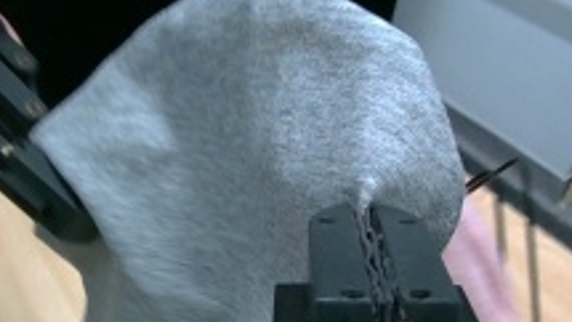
If I'm looking through this camera, how far away is pixel (57, 86)? Report lengths in inches. Answer in JSON.
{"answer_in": 63.4}

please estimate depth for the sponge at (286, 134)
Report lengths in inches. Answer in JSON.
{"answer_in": null}

Locate the fabric and estimate the distance from the camera (inches). Answer in JSON.
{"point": [240, 121], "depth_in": 6.5}

